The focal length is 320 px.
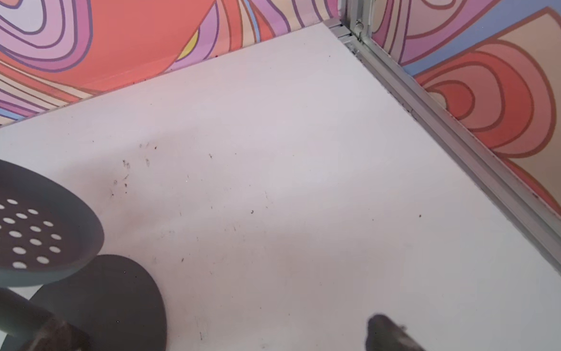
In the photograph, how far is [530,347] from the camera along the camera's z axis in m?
0.23

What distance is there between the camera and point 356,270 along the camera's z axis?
266 millimetres

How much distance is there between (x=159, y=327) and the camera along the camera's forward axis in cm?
23.9

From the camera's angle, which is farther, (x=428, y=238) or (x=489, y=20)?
(x=489, y=20)

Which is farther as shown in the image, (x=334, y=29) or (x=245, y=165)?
(x=334, y=29)

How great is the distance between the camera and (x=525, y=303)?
0.819ft

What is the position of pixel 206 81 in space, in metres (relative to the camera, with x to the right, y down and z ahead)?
(-0.106, -0.123, 0.428)

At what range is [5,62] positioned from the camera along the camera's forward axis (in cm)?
39.4

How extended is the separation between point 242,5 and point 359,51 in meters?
0.18

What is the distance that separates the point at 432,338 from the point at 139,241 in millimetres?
238

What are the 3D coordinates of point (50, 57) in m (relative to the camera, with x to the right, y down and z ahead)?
(-0.344, -0.165, 0.412)

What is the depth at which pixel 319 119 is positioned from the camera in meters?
0.37

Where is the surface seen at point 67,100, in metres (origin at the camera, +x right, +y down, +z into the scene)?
(-0.350, -0.115, 0.462)

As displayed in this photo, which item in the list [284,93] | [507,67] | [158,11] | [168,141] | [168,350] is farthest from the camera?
[158,11]

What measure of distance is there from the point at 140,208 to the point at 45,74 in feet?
0.99

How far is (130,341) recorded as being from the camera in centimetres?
23.3

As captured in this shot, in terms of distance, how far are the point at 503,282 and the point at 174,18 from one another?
1.479ft

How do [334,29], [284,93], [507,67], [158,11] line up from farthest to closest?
[334,29], [158,11], [284,93], [507,67]

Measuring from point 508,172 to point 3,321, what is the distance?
0.43m

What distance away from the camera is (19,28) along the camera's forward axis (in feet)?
1.23

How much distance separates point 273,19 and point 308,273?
1.224 feet

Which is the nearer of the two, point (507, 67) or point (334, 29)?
point (507, 67)

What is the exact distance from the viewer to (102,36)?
16.43 inches
